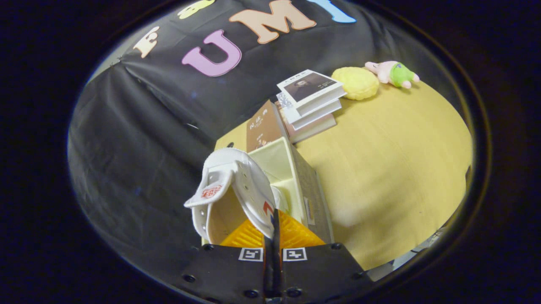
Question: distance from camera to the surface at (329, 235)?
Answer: 22.1 centimetres

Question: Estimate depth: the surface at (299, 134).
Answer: 41.5 centimetres

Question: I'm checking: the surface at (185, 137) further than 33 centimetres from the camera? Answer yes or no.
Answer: yes

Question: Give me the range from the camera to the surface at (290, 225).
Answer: 11.1 centimetres

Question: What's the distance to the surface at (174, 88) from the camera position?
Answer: 60.7 centimetres

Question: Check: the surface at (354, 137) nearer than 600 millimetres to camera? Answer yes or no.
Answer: yes

